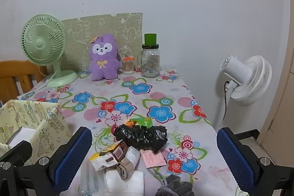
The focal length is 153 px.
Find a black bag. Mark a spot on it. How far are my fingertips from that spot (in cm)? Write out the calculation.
Where the fingertips would meet: pixel (155, 127), depth ~ 12.9 cm
Black bag: pixel (141, 136), depth ~ 28.6 cm
Forward = object depth - fingertip depth = 28.6 - 12.9 = 15.7 cm
Right of the fingertips ~ -2.5 cm
Down from the fingertips ~ 6.3 cm
Distance = sqrt(forward**2 + right**2 + down**2) = sqrt(15.7**2 + (-2.5)**2 + 6.3**2) = 17.1 cm
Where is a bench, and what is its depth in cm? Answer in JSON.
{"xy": [155, 94], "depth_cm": 53.0}
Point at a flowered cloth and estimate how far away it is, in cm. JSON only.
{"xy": [130, 103], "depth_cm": 47.3}
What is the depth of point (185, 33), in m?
0.74
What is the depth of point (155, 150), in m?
0.28
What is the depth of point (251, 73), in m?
0.66
